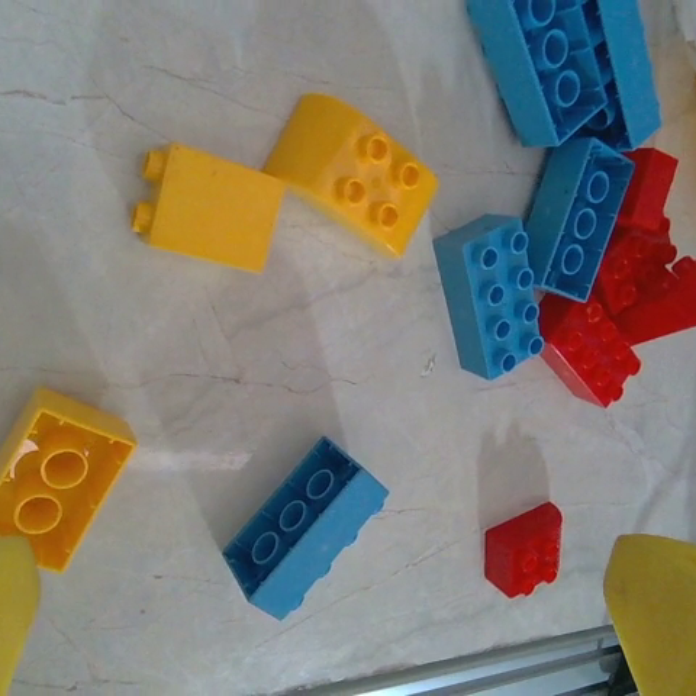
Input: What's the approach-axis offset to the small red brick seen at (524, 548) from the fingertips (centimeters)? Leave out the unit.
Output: 14.8
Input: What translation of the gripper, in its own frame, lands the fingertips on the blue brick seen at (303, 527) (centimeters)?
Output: left: 0.5; down: 8.0; forward: 9.4
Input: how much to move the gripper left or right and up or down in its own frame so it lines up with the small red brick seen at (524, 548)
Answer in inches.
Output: right: 4.2; down: 5.8
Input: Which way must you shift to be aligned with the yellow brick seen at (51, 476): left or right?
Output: left
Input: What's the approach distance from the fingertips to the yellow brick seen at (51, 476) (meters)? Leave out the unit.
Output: 0.069
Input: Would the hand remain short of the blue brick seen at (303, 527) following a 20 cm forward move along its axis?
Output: No.
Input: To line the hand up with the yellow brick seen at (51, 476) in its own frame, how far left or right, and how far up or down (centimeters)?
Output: left: 8.0; down: 3.7
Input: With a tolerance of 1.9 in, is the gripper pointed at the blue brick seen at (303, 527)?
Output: No.
